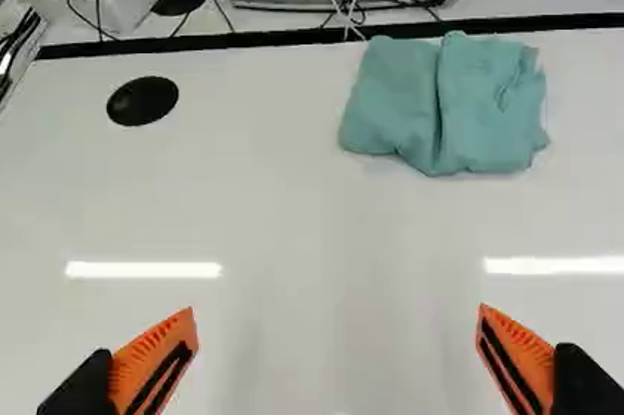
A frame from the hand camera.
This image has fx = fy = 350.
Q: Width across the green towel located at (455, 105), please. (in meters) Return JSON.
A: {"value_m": 0.223}
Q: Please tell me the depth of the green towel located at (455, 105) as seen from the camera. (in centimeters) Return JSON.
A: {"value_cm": 37.8}
